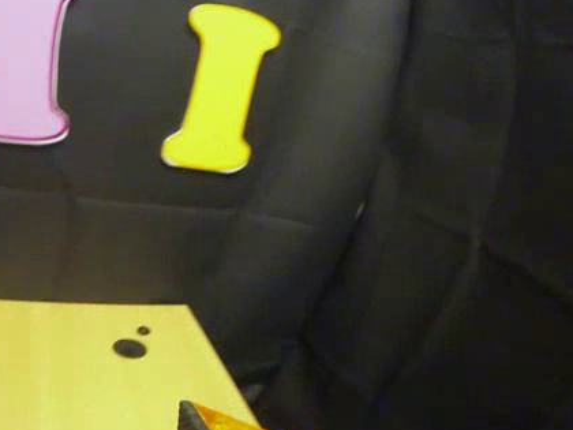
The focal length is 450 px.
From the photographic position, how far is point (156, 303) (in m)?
0.809

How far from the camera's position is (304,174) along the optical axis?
0.866 m

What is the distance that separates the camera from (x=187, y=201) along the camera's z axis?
0.753 meters

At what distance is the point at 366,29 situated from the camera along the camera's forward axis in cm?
84.2

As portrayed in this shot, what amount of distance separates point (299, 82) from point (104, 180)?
41.4cm

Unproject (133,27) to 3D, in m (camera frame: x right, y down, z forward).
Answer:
(-0.206, -0.332, 0.599)

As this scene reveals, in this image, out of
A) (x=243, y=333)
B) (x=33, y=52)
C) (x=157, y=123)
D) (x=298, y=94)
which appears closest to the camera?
(x=33, y=52)

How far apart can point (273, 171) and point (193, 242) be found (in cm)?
21.2

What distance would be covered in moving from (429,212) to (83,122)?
25.15 inches

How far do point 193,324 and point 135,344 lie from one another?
0.143 metres

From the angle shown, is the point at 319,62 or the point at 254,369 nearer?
the point at 319,62

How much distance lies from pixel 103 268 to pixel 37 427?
14.93 inches

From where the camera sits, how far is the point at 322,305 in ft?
3.248

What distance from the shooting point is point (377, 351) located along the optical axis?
0.818 m

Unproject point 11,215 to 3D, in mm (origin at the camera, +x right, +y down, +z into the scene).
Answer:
(-432, -2, 594)

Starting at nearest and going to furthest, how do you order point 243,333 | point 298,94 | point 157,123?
point 157,123
point 298,94
point 243,333

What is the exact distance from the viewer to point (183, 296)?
0.831m

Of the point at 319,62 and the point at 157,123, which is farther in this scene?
the point at 319,62

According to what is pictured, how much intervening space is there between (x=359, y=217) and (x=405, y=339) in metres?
0.320

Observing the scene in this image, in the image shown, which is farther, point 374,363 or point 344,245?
point 344,245

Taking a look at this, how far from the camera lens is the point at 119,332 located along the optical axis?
0.667m

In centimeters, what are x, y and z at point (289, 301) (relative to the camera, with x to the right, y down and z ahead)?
(1.6, 21.1, 97.7)

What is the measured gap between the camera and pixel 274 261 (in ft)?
2.983
